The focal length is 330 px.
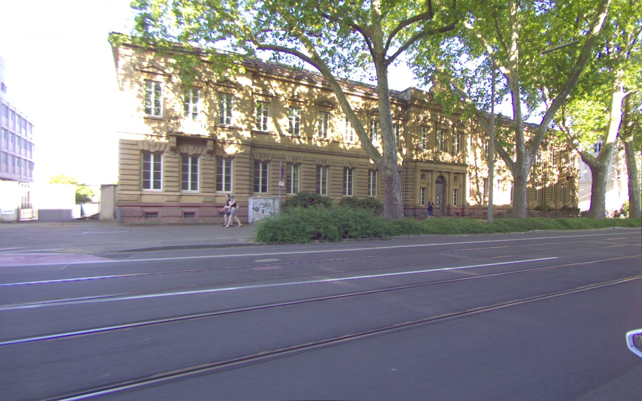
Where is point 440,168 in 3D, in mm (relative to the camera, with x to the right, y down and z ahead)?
(11120, -3174, 31276)

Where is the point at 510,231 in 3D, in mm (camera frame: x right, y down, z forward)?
(10428, 1516, 18348)

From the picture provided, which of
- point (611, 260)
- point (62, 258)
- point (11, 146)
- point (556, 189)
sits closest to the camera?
point (62, 258)

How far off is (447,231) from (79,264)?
586 inches

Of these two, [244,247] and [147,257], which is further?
[244,247]

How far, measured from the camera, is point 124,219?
19.1 meters

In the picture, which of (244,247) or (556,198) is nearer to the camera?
(244,247)

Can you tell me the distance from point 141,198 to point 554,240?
21.5m

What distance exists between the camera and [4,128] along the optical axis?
226 feet

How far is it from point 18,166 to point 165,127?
83.6 metres

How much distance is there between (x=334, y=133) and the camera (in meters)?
26.5

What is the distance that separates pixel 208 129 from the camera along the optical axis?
20693 millimetres

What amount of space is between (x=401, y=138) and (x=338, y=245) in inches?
835

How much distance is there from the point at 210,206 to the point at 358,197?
10983 millimetres

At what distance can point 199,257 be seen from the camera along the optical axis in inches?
329

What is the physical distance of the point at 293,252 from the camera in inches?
368

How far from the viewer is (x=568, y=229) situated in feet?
66.8

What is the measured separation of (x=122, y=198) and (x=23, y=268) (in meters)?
13.7

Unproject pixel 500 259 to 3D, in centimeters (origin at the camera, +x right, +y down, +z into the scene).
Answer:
(470, 144, 872)

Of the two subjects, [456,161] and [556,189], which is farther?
[556,189]

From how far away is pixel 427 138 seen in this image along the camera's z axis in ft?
101

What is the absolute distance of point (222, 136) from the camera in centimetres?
2183

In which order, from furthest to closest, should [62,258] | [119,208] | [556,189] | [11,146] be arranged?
[11,146] → [556,189] → [119,208] → [62,258]
